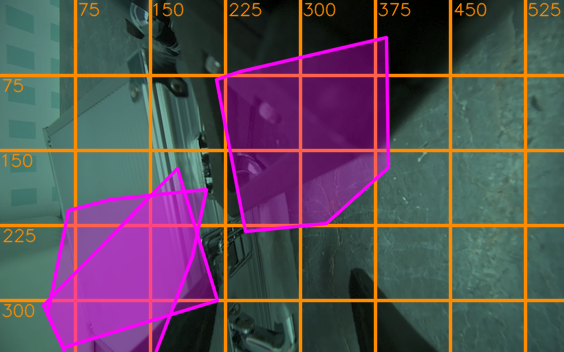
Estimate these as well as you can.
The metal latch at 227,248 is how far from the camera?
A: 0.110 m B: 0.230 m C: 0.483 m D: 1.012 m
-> A
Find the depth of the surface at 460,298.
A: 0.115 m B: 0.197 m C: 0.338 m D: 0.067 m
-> A
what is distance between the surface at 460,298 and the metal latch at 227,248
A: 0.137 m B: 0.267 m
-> A
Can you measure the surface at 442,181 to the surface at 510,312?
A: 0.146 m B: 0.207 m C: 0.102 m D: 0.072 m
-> D
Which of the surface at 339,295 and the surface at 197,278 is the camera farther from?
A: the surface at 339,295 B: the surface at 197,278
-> A
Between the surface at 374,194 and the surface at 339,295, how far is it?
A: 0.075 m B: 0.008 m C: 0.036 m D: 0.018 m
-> A
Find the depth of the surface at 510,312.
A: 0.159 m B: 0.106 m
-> B
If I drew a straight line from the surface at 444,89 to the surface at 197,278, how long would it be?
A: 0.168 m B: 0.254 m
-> A
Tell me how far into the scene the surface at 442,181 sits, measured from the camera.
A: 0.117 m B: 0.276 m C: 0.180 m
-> A
